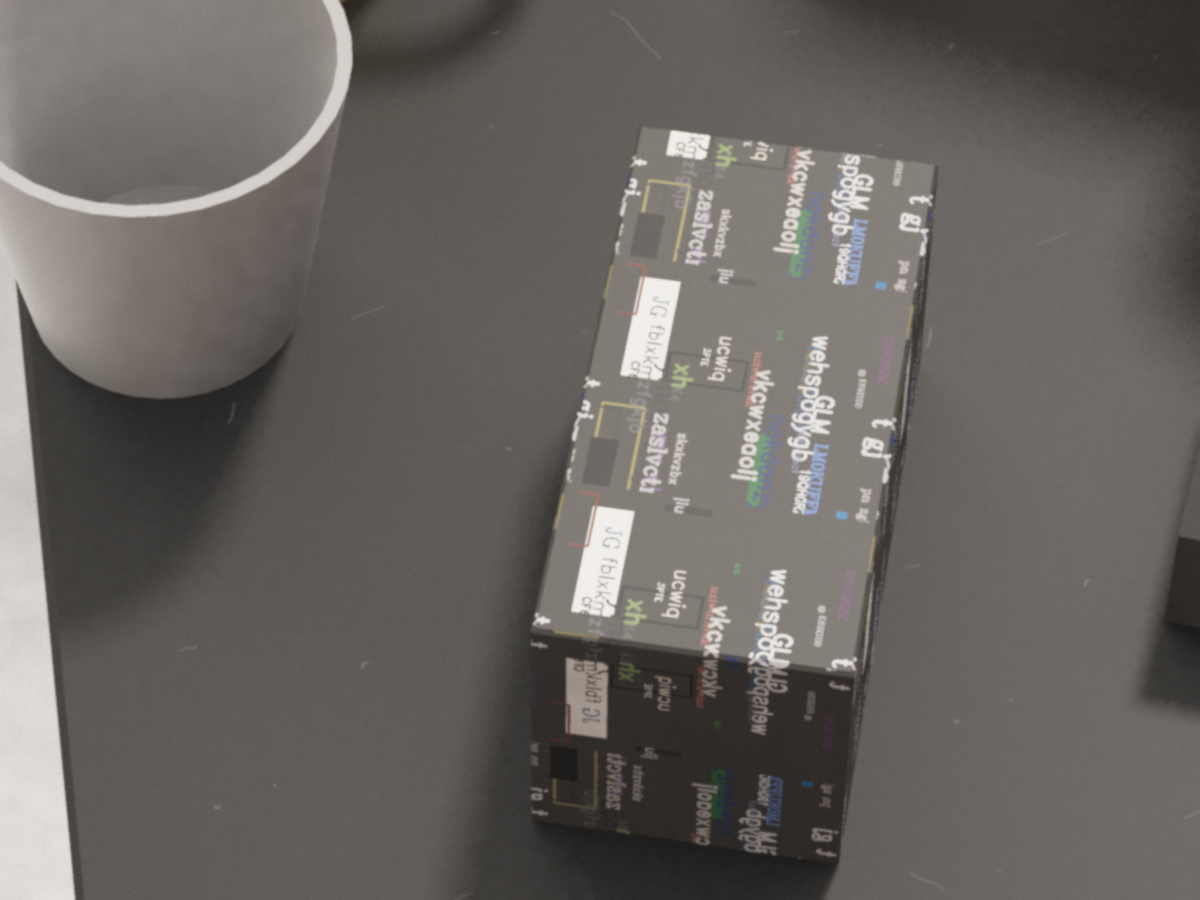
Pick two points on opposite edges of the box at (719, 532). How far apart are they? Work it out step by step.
True size ~ 14.5 cm
Endpoints: (670, 839), (782, 145)
Apparent size = sqrt((782 - 670)**2 + (839 - 145)**2) = 703 px
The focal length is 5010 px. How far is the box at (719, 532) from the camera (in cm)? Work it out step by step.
Distance from the camera = focal length * true size / apparent size = 5010 * 14.5 / 703 = 103.3 cm
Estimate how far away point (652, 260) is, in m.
1.013
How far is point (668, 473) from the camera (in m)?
0.981
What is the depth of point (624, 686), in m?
0.967
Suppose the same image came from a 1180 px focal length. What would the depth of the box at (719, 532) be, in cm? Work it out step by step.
Distance from the camera = focal length * true size / apparent size = 1180 * 14.5 / 703 = 24.3 cm
